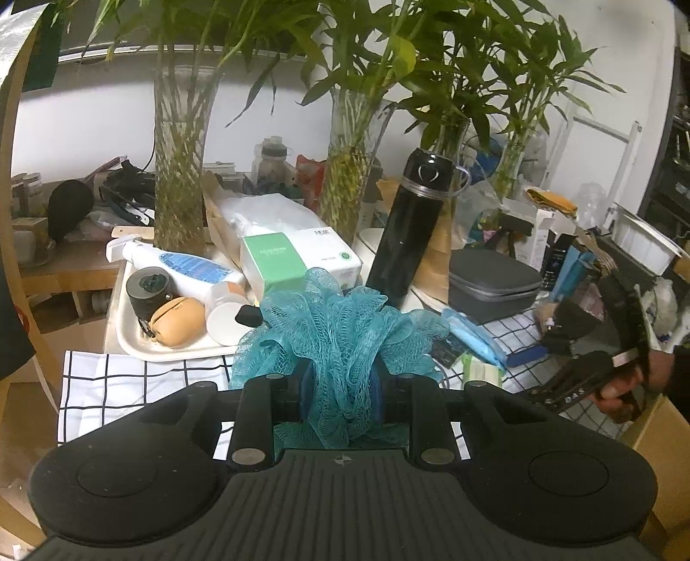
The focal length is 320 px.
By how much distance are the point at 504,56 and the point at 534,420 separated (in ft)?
2.787

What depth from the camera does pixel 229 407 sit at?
0.092 m

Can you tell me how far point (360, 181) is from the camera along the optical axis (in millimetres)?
487

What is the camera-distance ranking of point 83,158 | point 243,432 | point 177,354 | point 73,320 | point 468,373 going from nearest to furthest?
point 243,432, point 177,354, point 468,373, point 73,320, point 83,158

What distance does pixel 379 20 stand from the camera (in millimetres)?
342

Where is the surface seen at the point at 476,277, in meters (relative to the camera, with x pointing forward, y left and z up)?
(0.488, -0.218, 0.016)

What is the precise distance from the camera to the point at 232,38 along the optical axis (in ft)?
0.973

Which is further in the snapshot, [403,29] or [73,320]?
[73,320]

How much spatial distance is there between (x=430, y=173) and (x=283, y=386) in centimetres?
33.6

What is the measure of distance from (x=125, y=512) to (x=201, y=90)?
0.433m

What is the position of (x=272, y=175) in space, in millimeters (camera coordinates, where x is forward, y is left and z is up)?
(786, 182, 290)

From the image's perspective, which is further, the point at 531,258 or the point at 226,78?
the point at 226,78

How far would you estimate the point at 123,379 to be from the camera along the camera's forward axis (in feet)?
0.876

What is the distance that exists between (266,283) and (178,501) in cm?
31.2

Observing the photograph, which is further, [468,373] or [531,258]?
[531,258]

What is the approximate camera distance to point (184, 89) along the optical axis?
0.310 meters

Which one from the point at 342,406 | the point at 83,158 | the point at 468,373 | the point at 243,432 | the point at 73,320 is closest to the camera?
the point at 243,432

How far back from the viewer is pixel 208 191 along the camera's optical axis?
1.495 ft

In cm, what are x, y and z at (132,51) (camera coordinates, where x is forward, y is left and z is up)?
(53.2, 56.1, 62.9)

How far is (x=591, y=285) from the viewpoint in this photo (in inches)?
22.35

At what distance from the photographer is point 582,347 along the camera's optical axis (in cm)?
28.1

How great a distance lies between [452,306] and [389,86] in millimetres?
365

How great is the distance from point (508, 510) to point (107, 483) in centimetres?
7.6
